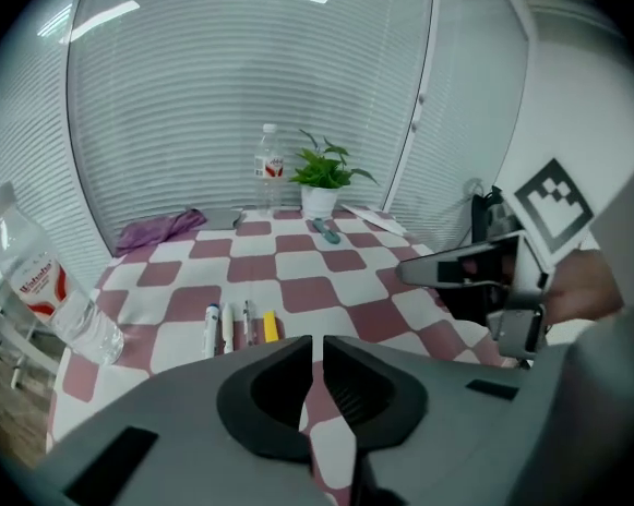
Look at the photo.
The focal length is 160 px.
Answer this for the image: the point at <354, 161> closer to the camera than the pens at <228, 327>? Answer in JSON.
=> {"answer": false}
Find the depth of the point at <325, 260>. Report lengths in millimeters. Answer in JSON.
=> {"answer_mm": 324}
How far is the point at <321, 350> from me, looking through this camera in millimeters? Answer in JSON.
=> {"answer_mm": 185}
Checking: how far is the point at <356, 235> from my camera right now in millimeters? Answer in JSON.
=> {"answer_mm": 420}
